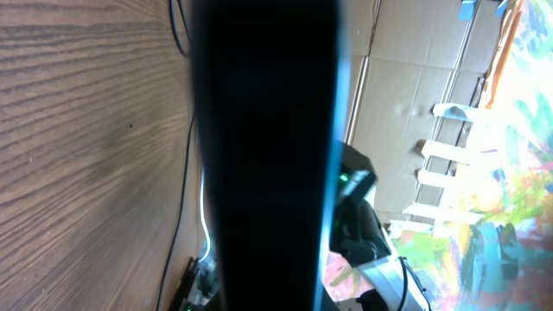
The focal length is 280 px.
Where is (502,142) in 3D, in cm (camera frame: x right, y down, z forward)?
(82.9, -4.8, 102.1)

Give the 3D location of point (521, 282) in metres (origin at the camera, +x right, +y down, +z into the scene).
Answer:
(1.097, 0.566, 1.249)

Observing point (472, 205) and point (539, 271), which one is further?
point (539, 271)

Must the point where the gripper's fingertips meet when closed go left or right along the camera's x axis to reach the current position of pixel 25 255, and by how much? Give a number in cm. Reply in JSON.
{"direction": "left", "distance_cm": 16.0}

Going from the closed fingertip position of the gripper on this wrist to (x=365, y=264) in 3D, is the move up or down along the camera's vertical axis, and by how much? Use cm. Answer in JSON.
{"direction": "down", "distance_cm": 10.6}

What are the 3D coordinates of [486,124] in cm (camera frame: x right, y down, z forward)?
(75.3, -11.2, 99.7)

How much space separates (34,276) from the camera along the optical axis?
0.187m

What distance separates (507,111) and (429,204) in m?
0.425

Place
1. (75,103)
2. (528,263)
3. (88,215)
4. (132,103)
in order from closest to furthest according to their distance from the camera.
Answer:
(75,103)
(88,215)
(132,103)
(528,263)

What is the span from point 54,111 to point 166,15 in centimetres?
21.9

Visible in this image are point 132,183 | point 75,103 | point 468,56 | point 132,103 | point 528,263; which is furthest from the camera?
point 528,263

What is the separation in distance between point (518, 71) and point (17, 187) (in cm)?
127.5

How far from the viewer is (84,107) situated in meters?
0.216

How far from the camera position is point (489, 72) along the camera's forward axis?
3.073 feet

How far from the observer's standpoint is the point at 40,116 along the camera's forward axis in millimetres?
175

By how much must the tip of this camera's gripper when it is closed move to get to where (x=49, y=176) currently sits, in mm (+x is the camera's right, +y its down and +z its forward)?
(-154, -20, 94)

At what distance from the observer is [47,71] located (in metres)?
0.177

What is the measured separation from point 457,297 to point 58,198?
158.1cm

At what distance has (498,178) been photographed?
107.2 centimetres

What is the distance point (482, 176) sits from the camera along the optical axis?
1.068 m

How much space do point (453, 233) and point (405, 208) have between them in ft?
0.827

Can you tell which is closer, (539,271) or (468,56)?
(468,56)

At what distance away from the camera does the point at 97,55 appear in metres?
0.224

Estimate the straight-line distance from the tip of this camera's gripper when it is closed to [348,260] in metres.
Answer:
0.287

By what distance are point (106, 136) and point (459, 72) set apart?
1062mm

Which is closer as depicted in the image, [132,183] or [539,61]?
[132,183]

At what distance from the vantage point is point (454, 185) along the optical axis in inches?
42.48
